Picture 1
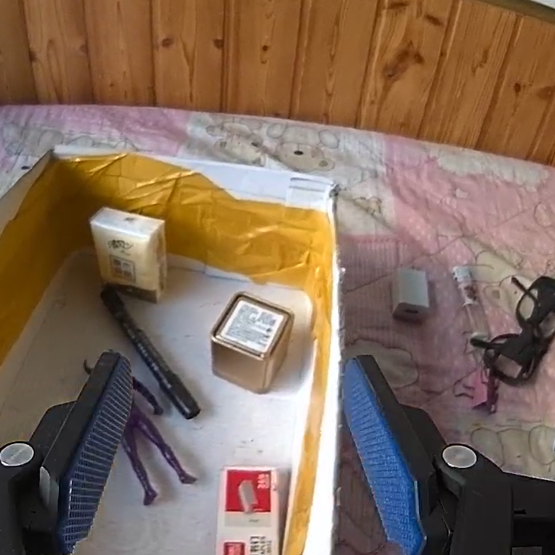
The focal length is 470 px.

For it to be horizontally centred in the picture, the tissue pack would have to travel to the right.
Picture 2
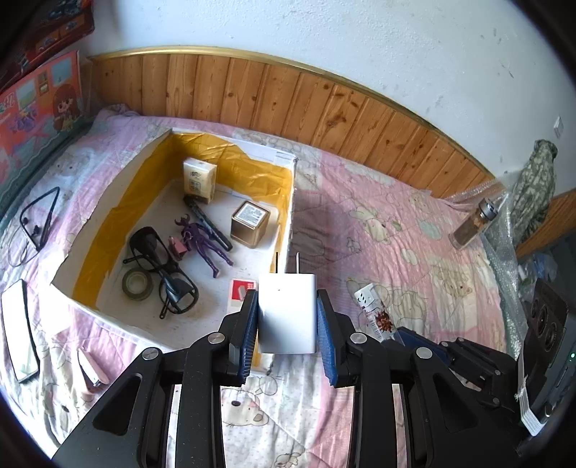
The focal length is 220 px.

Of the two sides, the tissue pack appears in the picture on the left.
